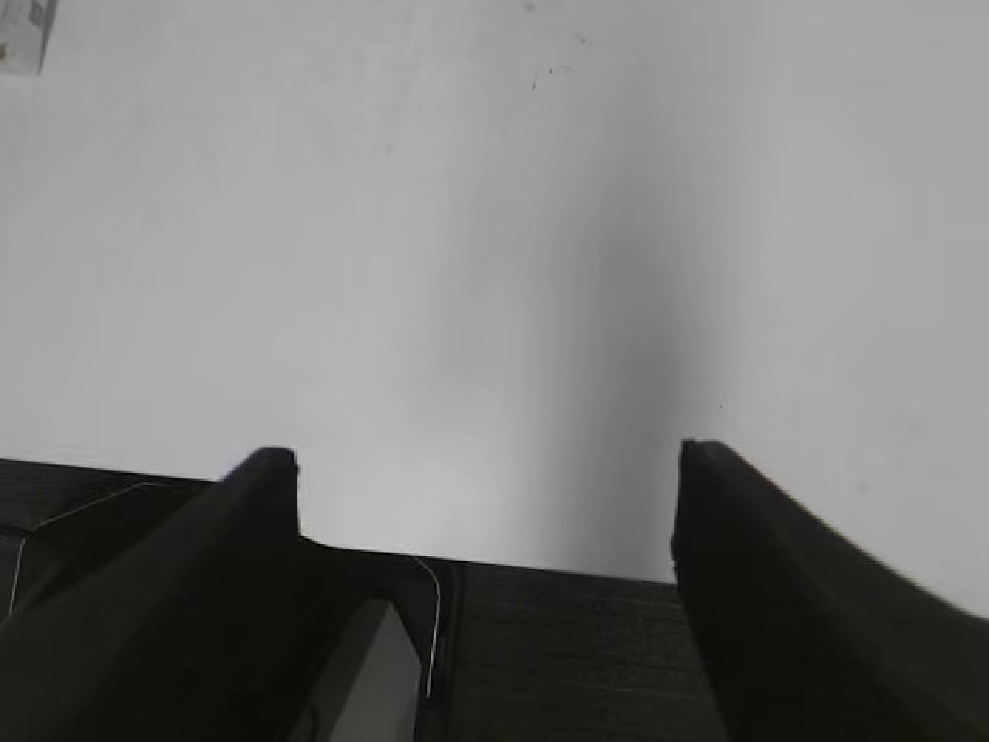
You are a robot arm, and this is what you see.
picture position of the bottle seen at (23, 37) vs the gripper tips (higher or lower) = higher
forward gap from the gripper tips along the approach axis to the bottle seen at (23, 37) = 27.5 cm
